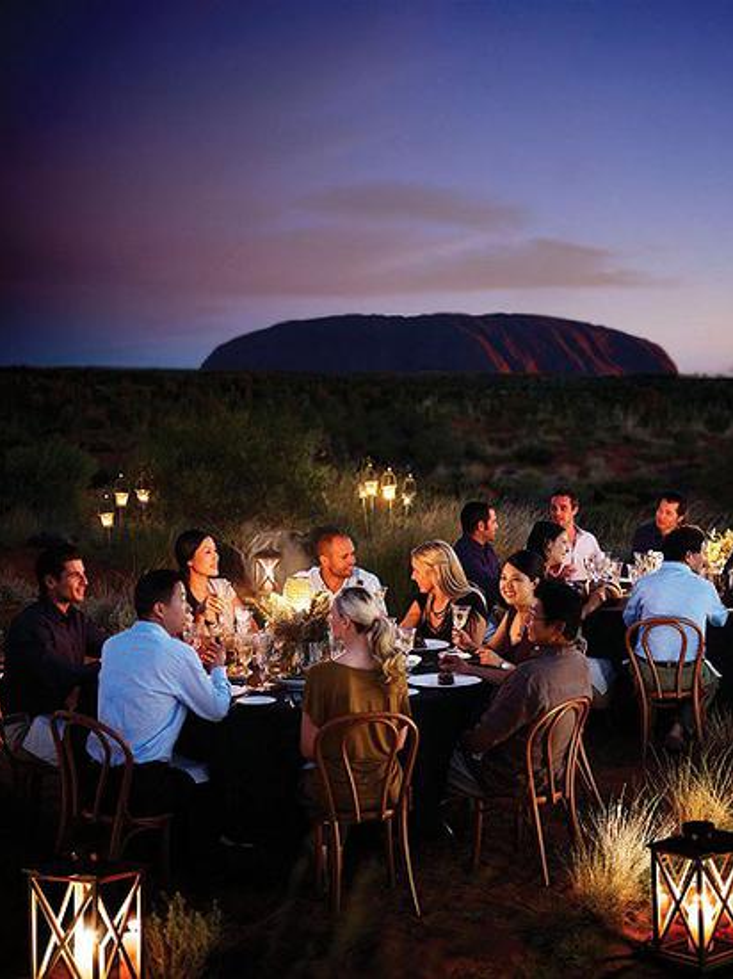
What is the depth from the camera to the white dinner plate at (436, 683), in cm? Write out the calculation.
Edge pixels: (408, 681), (481, 681)
Actual size across the line of sight ≈ 35.1 cm
Apparent size = 481 − 408 = 73 px
Focal length ≈ 1350 px
Depth = focal length × actual size ÷ apparent size = 1350 × 35.1 ÷ 73 = 649.1 cm
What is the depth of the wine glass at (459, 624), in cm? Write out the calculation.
Edge pixels: (455, 604), (455, 645)
Actual size across the line of sight ≈ 21.5 cm
Apparent size = 645 − 604 = 41 px
Depth = focal length × actual size ÷ apparent size = 1350 × 21.5 ÷ 41 = 707.9 cm
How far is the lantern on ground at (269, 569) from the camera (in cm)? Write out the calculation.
Edge pixels: (269, 546), (263, 592)
Actual size across the line of sight ≈ 27.5 cm
Apparent size = √((269 − 263)² + (592 − 546)²) = 46 px
Depth = focal length × actual size ÷ apparent size = 1350 × 27.5 ÷ 46 = 807.1 cm
